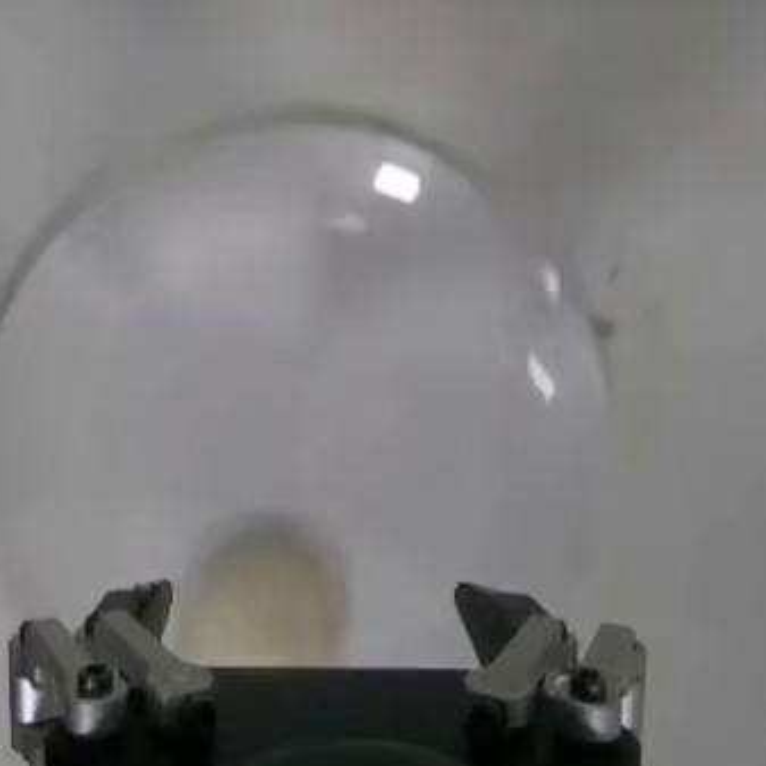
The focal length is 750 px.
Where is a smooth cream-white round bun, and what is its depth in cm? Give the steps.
Position in the image: (264, 608)
Endpoints: (192, 593), (346, 593)
Apparent span = 346 - 192 = 154 px
True span ~ 8.0 cm
Distance from the camera = focal length * true span / apparent span = 750 * 8.0 / 154 = 39.0 cm
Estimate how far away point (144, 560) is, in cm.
37.4
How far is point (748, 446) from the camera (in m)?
0.435
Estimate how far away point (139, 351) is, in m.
0.372
